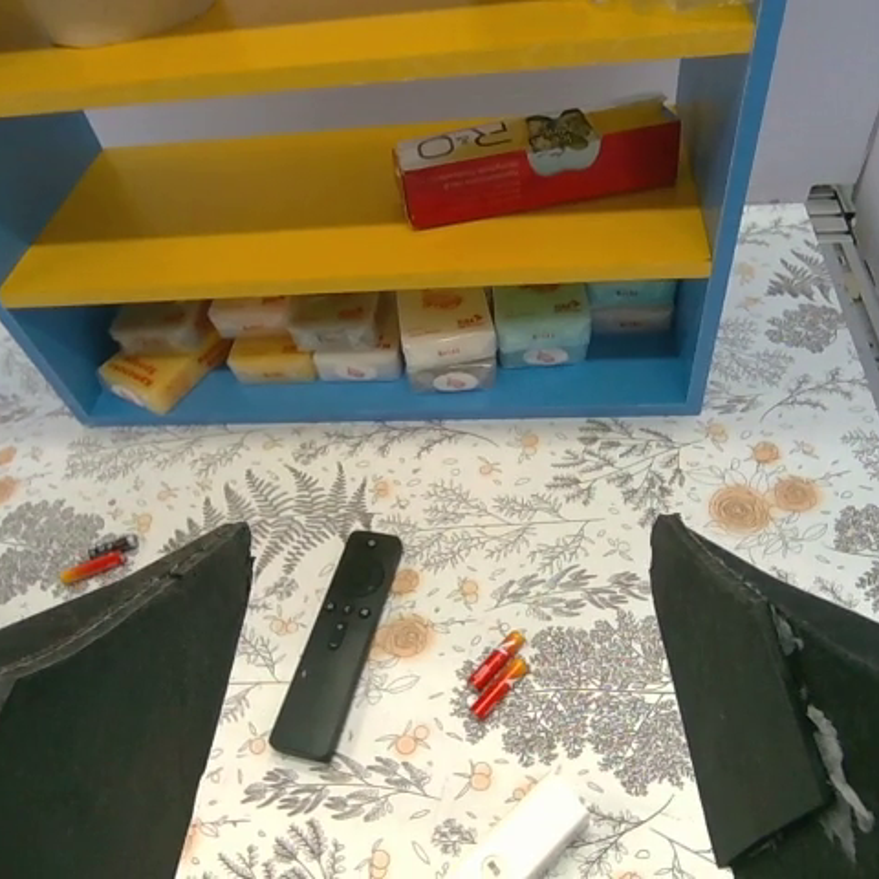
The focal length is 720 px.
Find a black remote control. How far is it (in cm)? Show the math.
Location: (306, 731)
Edge pixels: (297, 755), (380, 534)
Size in pixels = √((380 − 297)² + (755 − 534)²) = 236 px
Physical size ≈ 14.8 cm
Distance from the camera = focal length × physical size / size in pixels = 720 × 14.8 / 236 = 45.2 cm
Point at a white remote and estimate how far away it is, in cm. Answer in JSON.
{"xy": [526, 843], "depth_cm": 35.5}
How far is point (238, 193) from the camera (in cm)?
54.8
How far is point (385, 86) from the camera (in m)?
0.671
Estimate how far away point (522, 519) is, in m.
0.505
